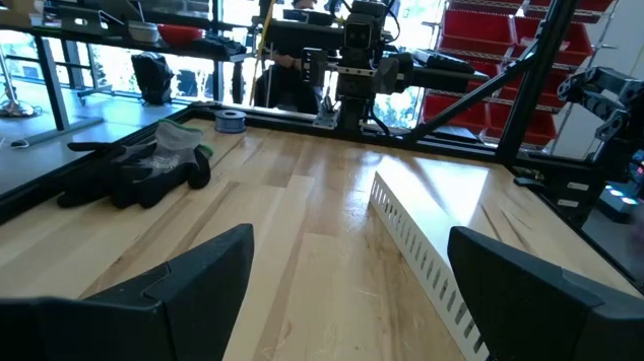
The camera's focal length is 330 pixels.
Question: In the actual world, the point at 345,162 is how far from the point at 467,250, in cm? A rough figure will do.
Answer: 54

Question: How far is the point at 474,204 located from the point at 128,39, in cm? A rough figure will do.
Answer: 208

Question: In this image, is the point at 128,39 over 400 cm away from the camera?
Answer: No

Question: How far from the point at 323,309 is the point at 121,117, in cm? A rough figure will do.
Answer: 315

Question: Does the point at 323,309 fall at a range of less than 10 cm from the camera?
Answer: No

